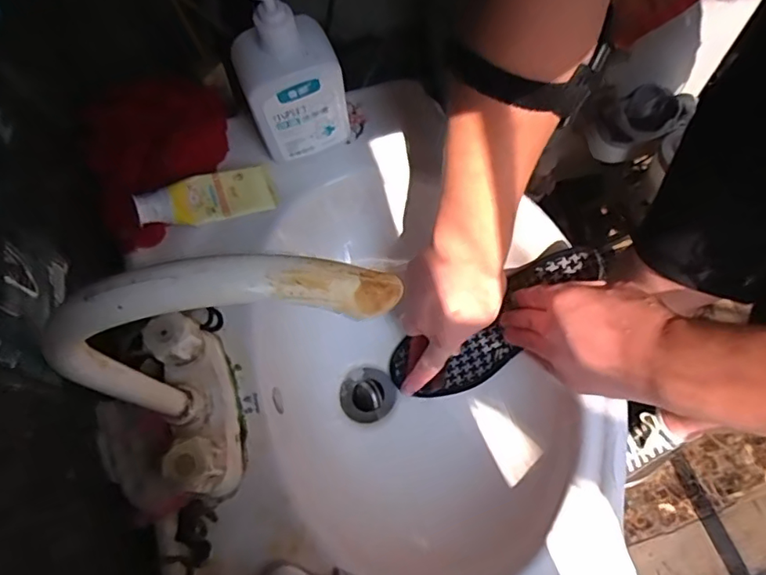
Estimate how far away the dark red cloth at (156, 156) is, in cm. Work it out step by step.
Endpoints: (151, 79), (150, 247)
Actual size ≈ 15.2 cm
Size in the image = √((151 - 150)² + (247 - 79)²) = 168 px
Focal length ≈ 550 px
Depth = focal length · actual size / size in the image = 550 · 15.2 / 168 = 49.8 cm
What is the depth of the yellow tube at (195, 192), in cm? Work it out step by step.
Endpoints: (137, 214), (273, 184)
Actual size ≈ 12.8 cm
Size in the image = √((273 - 137)² + (214 - 184)²) = 139 px
Depth = focal length · actual size / size in the image = 550 · 12.8 / 139 = 50.6 cm
